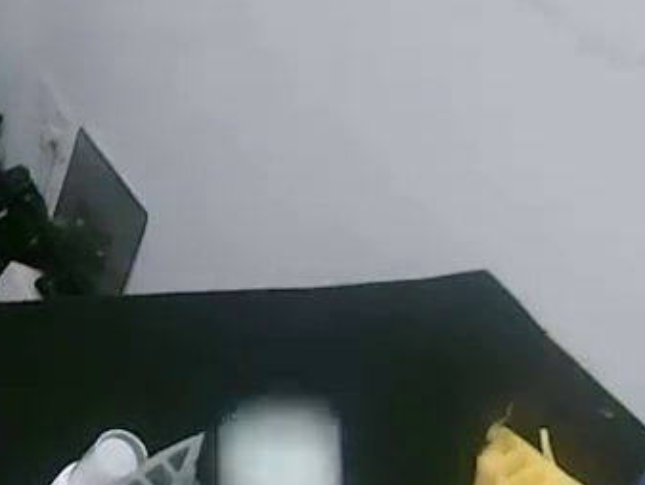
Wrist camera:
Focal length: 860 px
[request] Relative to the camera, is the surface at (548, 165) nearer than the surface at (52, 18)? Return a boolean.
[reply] True
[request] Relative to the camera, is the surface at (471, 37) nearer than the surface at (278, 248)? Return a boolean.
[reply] True
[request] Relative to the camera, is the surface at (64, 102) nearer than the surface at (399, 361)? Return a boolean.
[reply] False
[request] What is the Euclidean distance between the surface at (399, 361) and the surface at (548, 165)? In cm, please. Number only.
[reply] 28.0
